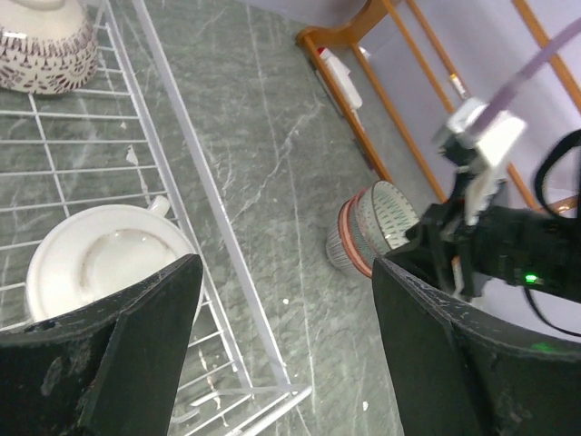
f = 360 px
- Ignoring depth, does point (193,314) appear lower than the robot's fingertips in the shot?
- Yes.
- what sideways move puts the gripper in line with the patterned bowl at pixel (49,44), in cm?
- 18.3 cm to the left.
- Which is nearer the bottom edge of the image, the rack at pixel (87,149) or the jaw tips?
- The jaw tips.
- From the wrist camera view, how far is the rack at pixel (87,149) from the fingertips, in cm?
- 28.2 cm.
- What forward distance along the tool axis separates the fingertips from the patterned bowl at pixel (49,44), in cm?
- 18.5 cm.
